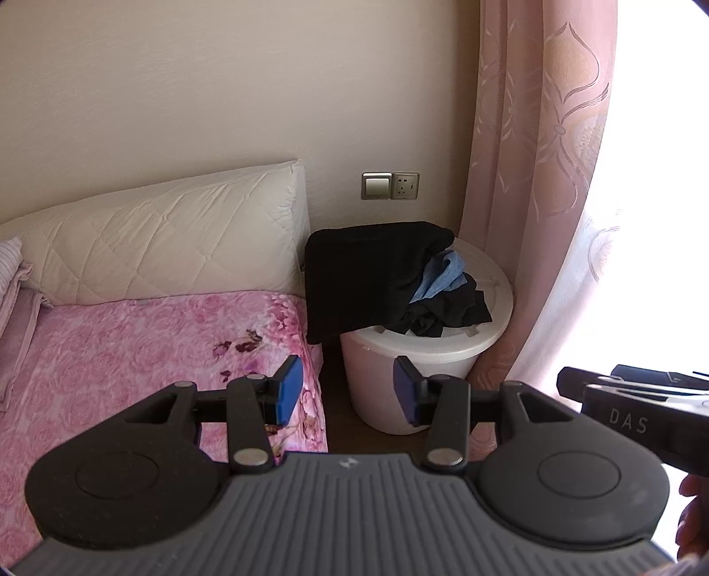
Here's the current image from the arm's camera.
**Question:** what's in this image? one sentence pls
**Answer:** A black gripper in the foreground faces a bedroom corner with a pink floral bed, a cream padded headboard, a round white container with dark and blue cloth on top, and a pink curtain by a bright window.

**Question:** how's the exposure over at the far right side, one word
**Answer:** Overexposed

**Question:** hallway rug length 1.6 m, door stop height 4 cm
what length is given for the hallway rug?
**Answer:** 1.6 m

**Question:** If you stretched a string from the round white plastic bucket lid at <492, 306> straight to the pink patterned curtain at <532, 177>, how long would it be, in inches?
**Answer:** 14.1 inches

